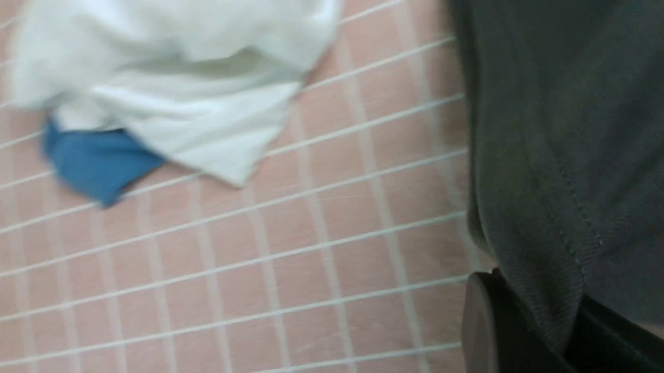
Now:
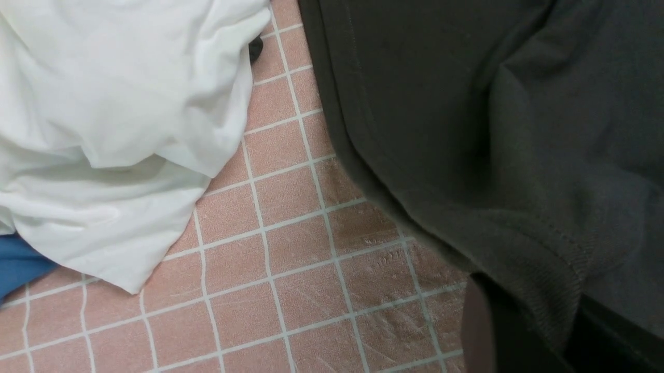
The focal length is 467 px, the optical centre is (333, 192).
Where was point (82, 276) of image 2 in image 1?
[188, 171]
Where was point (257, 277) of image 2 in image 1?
[360, 173]
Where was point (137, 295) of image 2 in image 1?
[243, 188]
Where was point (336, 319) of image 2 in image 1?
[443, 217]
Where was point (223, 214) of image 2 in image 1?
[322, 108]
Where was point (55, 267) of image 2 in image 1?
[162, 162]
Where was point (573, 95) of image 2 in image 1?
out of view
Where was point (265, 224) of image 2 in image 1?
[368, 118]
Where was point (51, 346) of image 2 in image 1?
[168, 233]
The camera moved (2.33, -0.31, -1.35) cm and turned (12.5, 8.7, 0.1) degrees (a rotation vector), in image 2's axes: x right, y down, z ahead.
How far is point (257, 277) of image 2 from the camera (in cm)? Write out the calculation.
Same point in image 1: (360, 173)
Lens distortion: small
Corrected for the turn = (360, 173) rotated by (-12.5, -8.7, -0.1) degrees = (289, 276)
Parallax in x = 289 - 257 = 32 px
Pixels from centre = 289 - 333 = -44 px
Depth = (focal length × move right - pixels from centre × move ahead) / parallax = (467 × 2.33 - (-44) × (-1.35)) / 32 = (1088.11 - 59.4) / 32 = 1028.71 / 32 = 32.1 cm
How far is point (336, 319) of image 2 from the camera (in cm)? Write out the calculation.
Same point in image 1: (443, 217)
Lens distortion: small
Corrected for the turn = (443, 217) rotated by (-12.5, -8.7, -0.1) degrees = (373, 320)
Parallax in x = 373 - 336 = 37 px
Pixels from centre = 373 - 333 = 40 px
Depth = (focal length × move right - pixels from centre × move ahead) / parallax = (467 × 2.33 - 40 × (-1.35)) / 37 = (1088.11 - (-54)) / 37 = 1142.11 / 37 = 30.9 cm
